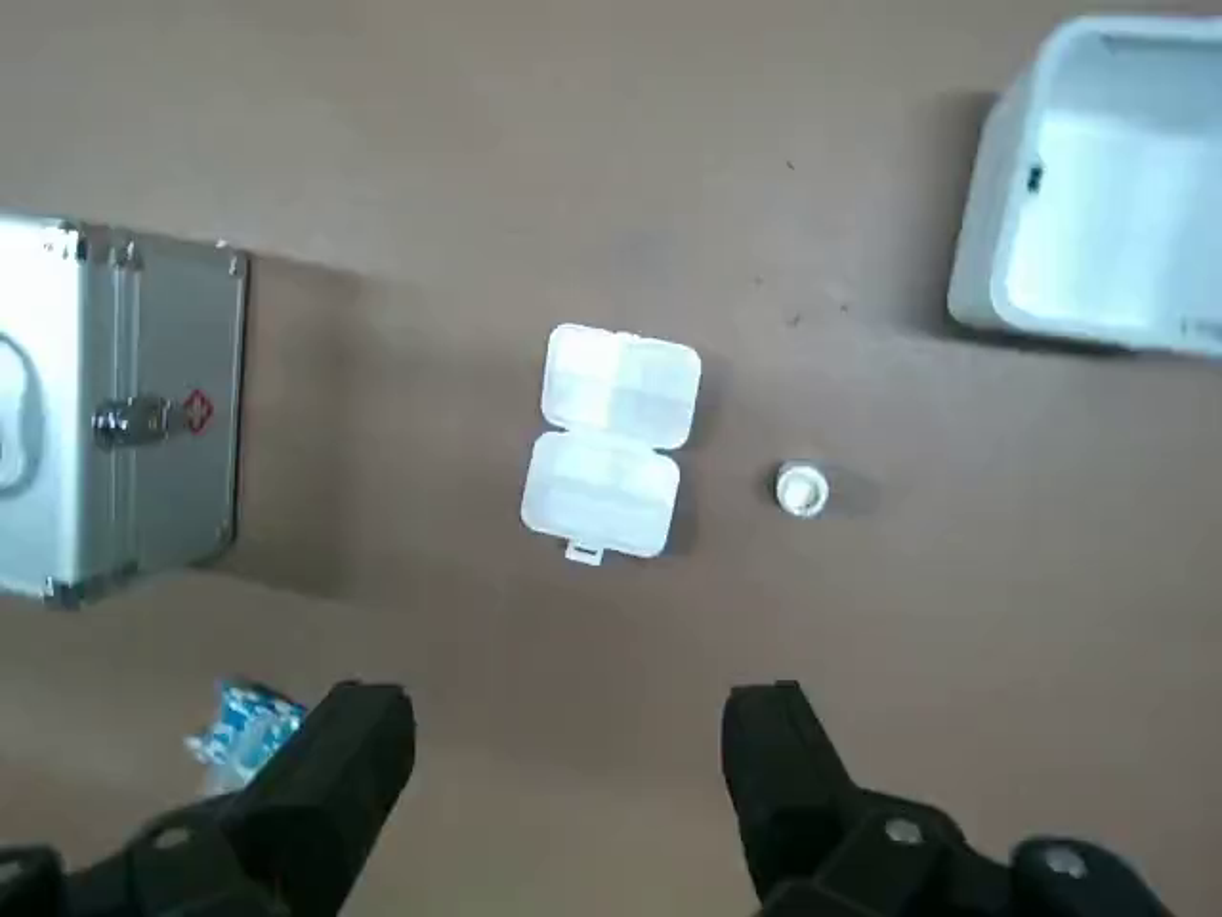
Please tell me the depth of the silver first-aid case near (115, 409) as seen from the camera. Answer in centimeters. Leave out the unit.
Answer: 47.4
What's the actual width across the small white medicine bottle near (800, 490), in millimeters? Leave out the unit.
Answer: 35
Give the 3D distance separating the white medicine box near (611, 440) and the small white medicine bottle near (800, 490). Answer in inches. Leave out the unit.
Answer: 5.4
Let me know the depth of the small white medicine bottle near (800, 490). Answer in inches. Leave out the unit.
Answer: 19.2
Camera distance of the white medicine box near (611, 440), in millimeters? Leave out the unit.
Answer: 535
